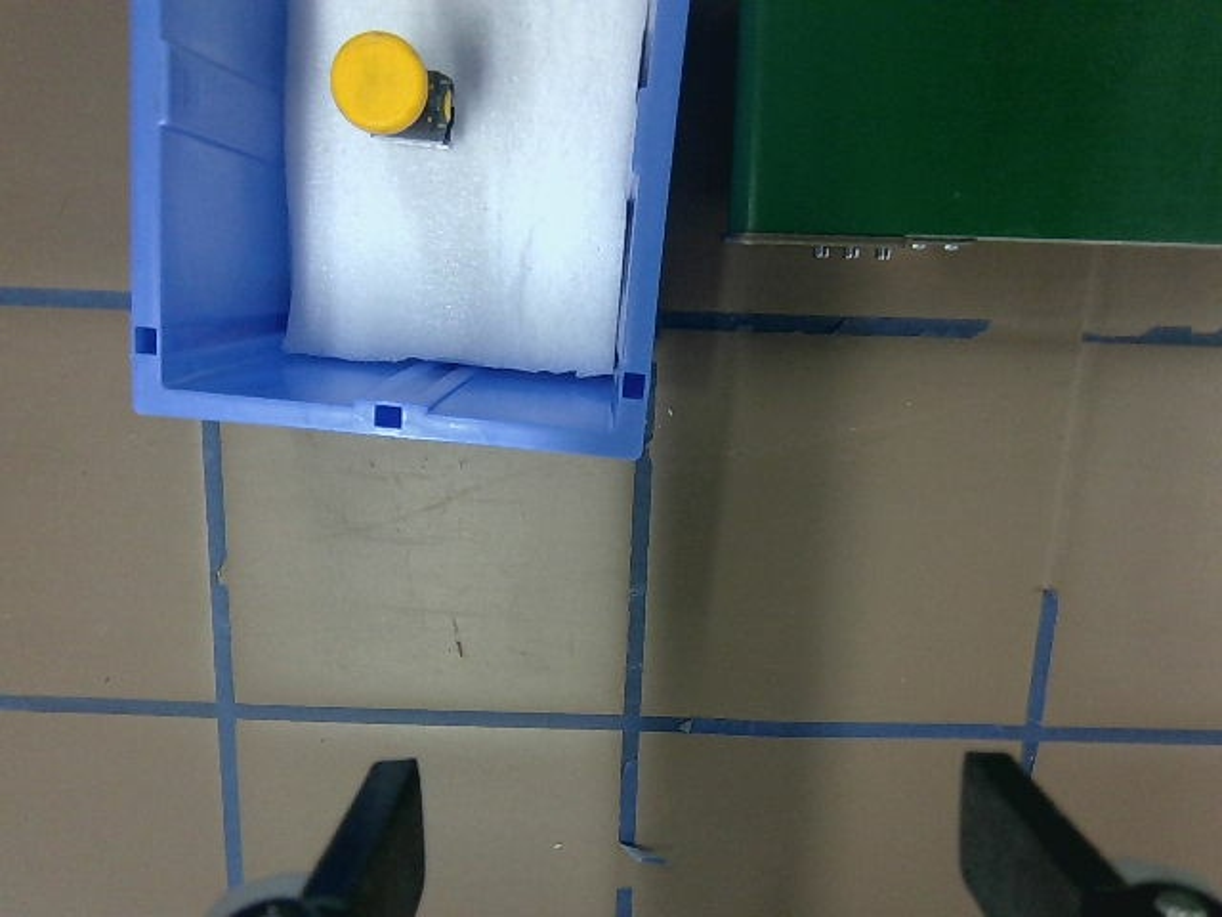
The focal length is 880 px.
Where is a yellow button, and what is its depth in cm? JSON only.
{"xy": [382, 85], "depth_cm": 35.6}
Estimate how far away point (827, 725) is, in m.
0.520
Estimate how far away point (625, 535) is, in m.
0.494
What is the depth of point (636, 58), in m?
0.414
